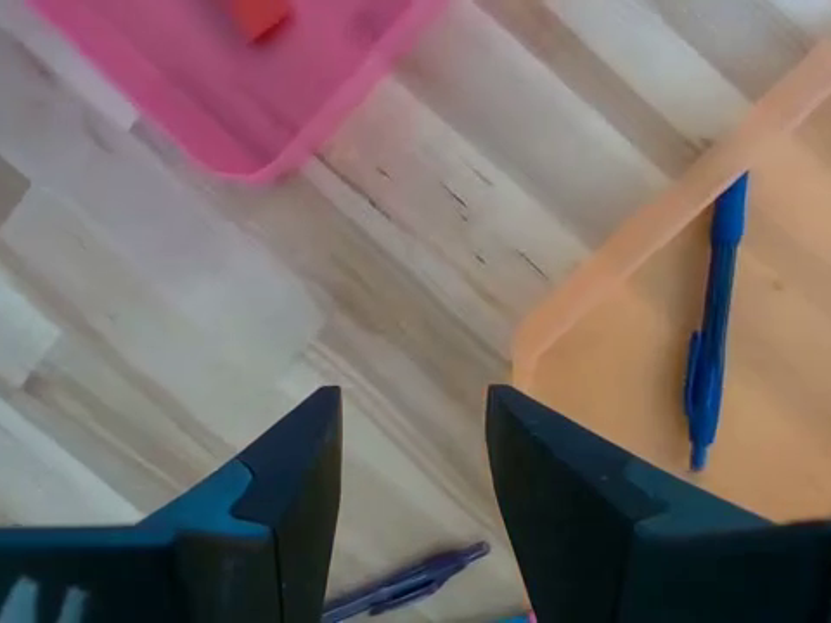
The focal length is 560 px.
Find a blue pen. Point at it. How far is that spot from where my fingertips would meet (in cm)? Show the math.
Where the fingertips would meet: at (423, 408), depth ≈ 10.9 cm
Blue pen: at (712, 321), depth ≈ 23.8 cm
Forward = object depth - fingertip depth = 23.8 - 10.9 = 12.9 cm
Right of the fingertips ≈ 13.6 cm
Down from the fingertips ≈ -1.5 cm
Straight-line distance = √(forward² + right² + down²) = √(12.9² + 13.6² + (-1.5)²) = 18.8 cm
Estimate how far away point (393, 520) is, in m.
0.259
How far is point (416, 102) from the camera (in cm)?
23.8
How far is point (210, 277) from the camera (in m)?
0.250
